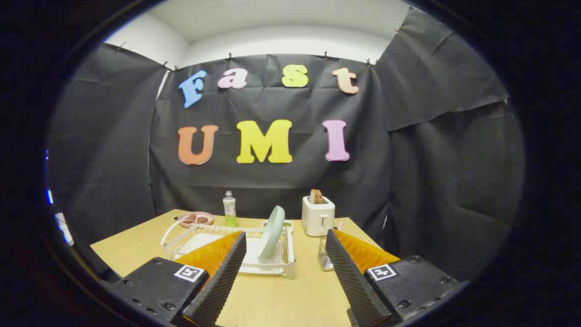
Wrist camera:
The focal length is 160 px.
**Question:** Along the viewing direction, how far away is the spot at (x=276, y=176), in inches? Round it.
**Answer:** approx. 39 in

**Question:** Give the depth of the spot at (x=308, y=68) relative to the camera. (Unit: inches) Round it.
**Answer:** approx. 40 in

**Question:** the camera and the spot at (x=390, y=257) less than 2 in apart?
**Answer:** nope

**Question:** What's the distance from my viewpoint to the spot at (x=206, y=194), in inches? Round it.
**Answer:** approx. 37 in

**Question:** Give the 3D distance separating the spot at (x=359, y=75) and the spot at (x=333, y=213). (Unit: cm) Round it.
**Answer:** approx. 118 cm

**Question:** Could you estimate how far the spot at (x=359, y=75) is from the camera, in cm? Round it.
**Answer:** approx. 103 cm

